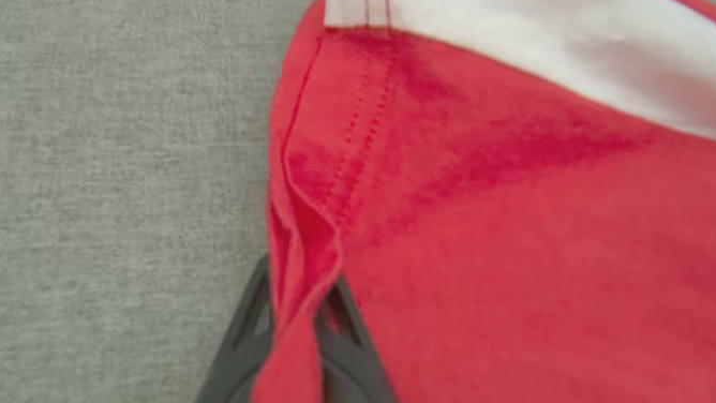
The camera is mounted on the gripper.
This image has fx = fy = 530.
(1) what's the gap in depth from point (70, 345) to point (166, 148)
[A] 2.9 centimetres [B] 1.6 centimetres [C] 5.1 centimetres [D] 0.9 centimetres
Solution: A
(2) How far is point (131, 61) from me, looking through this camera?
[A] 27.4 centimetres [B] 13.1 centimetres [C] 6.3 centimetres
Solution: B
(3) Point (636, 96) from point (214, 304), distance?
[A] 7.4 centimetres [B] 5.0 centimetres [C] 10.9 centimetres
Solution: C
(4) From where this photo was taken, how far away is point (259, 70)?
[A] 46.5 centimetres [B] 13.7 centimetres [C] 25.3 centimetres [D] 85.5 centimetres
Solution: B
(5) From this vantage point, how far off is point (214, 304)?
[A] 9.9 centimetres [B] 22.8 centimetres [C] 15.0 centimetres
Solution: A
